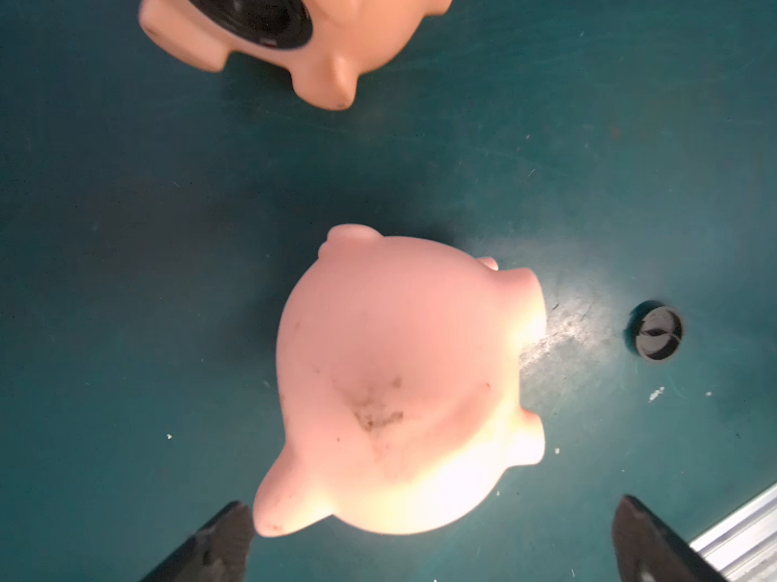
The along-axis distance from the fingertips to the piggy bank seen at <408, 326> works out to 3.8 cm.
